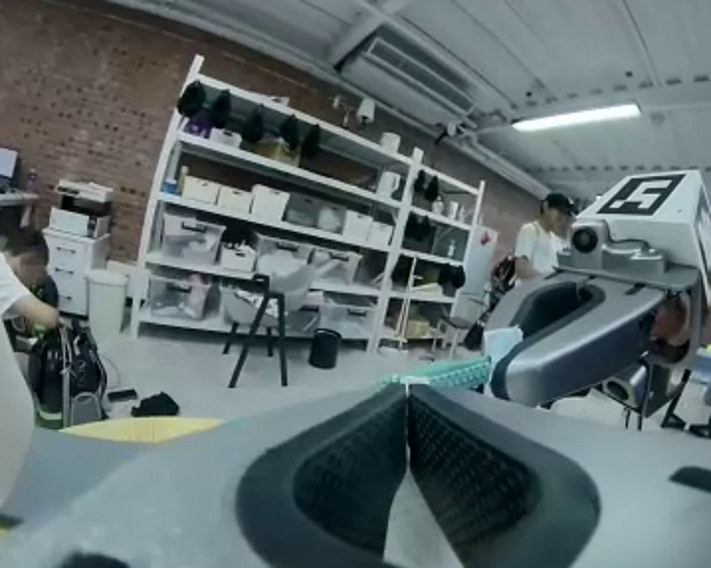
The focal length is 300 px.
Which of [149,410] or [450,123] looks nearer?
[149,410]

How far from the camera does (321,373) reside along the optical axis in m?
2.358

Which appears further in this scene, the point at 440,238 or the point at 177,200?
the point at 440,238

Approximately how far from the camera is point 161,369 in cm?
180.2

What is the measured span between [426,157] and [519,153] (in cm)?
182.6

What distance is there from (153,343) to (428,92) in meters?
3.232

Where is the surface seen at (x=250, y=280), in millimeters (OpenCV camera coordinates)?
(-802, -19, 2281)

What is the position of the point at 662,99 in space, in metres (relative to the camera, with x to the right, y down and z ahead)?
(2.528, -1.468, 1.391)

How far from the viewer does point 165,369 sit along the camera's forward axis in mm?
1820

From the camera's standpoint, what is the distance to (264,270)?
2301 mm

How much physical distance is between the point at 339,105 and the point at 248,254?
1.652m

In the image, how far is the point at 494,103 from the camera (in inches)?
109.84

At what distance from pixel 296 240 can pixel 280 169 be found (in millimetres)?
634

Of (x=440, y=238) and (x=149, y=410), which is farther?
(x=440, y=238)

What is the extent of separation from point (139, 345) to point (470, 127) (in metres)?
4.013

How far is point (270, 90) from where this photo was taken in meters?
2.562

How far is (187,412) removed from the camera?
1.513 m

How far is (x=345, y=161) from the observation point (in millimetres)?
3006

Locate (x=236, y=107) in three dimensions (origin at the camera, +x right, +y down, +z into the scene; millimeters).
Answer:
(-1006, -1381, 2122)

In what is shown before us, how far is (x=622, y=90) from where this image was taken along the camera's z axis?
168.5 cm

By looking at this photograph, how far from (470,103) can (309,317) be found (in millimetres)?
2686
